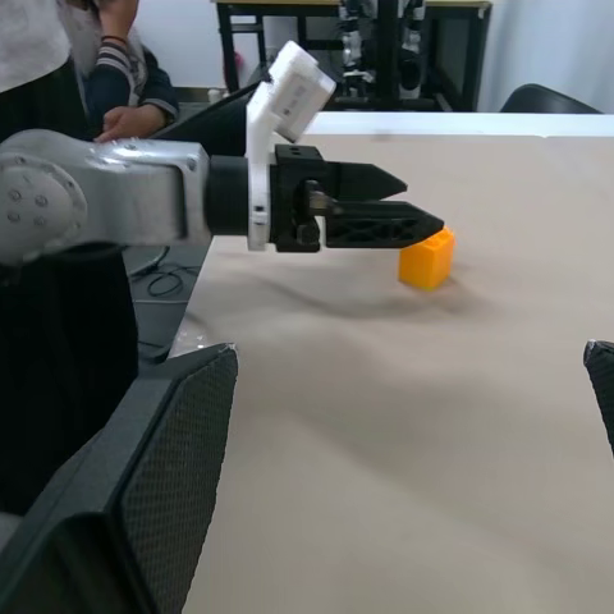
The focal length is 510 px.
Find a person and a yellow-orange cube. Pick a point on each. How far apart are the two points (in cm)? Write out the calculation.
Person: at (37, 51), depth ~ 49.9 cm
Yellow-orange cube: at (427, 259), depth ~ 35.7 cm
Offset across the image ~ 43.3 cm
Depth offset = 49.9 - 35.7 = 14.2 cm
Total distance = sqrt(offset across the image**2 + depth offset**2) = sqrt(43.3**2 + 14.2**2) = 45.6 cm
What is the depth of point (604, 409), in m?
0.097
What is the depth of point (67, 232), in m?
0.265
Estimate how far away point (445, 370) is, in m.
0.306
